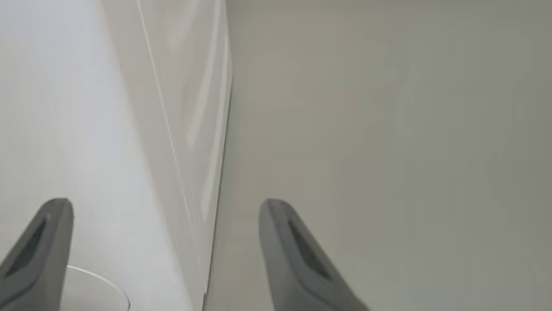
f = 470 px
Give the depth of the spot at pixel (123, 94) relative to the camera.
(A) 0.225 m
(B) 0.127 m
(A) 0.225 m
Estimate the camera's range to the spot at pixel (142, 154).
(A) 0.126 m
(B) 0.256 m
(B) 0.256 m
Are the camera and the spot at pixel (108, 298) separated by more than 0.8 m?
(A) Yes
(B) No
(B) No
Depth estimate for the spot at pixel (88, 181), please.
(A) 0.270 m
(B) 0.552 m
(A) 0.270 m
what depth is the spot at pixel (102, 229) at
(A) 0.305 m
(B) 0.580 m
(A) 0.305 m
